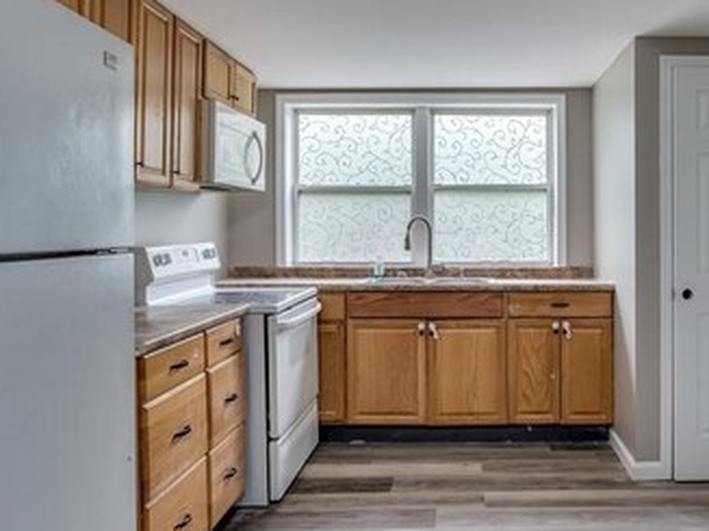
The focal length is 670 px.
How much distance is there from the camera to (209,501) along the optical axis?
2.71 meters

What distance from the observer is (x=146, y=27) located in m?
2.72

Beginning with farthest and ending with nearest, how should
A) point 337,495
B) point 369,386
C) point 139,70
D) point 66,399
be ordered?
point 369,386
point 337,495
point 139,70
point 66,399

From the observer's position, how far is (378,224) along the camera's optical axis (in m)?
4.43

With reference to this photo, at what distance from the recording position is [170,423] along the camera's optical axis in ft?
7.69

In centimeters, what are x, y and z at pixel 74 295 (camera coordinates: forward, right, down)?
(141, -52, 5)

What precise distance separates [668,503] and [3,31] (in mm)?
2946

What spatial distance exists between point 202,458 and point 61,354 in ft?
4.48

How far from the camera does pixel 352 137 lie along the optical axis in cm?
444

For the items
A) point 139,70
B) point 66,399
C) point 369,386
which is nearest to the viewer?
point 66,399

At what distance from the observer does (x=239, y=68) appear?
380 centimetres

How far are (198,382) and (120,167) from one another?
1170 mm

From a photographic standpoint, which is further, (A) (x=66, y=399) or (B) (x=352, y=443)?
(B) (x=352, y=443)

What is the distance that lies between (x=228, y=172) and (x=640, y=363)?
2.26m

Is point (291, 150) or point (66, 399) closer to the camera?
point (66, 399)

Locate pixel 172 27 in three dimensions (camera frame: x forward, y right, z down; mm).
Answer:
(2958, -754, -1021)

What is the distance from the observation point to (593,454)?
3567 mm

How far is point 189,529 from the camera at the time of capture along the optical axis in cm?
252

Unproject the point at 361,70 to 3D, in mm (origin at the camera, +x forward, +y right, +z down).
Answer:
(3816, 50, -1122)

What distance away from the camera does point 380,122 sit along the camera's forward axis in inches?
173

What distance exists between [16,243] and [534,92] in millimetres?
3560

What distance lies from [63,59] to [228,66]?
7.75ft

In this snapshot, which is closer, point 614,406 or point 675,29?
point 675,29
